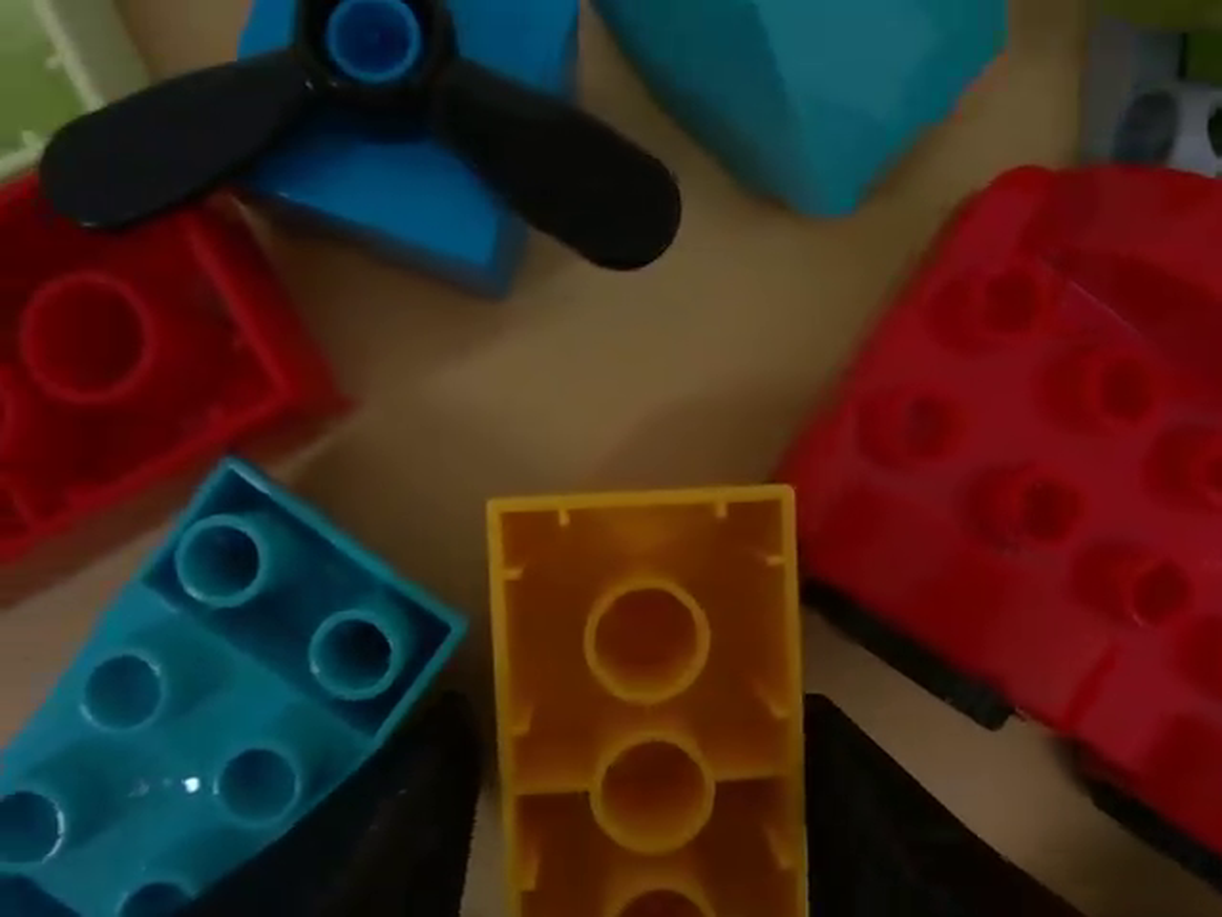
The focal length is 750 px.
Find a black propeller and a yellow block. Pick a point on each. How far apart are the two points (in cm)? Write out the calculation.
Black propeller: pixel (556, 161), depth: about 7.5 cm
Yellow block: pixel (648, 554), depth: about 8.2 cm
Offset in the image plane: about 4.2 cm
Depth offset = 8.2 - 7.5 = 0.7 cm
Total distance = sqrt(offset in the image plane^2 + depth offset^2) = sqrt(4.2^2 + 0.7^2) = 4.3 cm
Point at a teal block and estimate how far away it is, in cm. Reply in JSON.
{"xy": [220, 669], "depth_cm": 7.8}
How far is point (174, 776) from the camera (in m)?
0.077
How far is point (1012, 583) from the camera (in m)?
0.081
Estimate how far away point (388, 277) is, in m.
0.099
